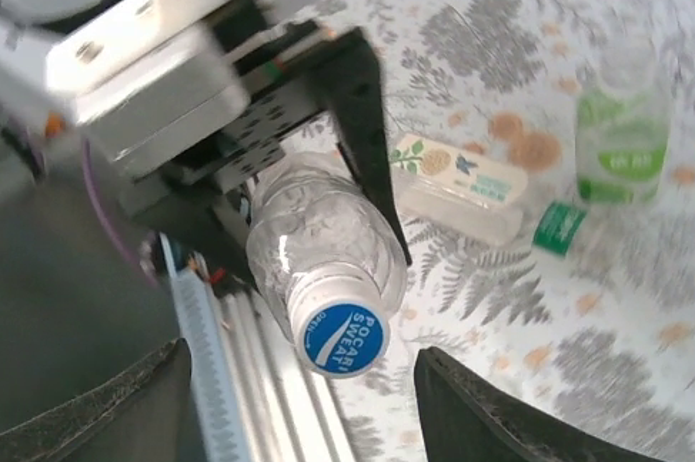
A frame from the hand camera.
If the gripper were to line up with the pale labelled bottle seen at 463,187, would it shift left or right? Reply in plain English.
It's right for the pale labelled bottle seen at 463,187.
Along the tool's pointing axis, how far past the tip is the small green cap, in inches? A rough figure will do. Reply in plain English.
9 inches along the approach axis.
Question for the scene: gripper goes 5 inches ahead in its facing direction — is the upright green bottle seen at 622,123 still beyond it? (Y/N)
Y
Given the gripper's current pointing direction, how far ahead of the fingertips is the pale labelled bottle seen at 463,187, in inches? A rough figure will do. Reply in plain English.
11 inches in the pointing direction.
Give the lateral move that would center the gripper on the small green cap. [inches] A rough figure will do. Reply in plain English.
Should be 8 inches right.
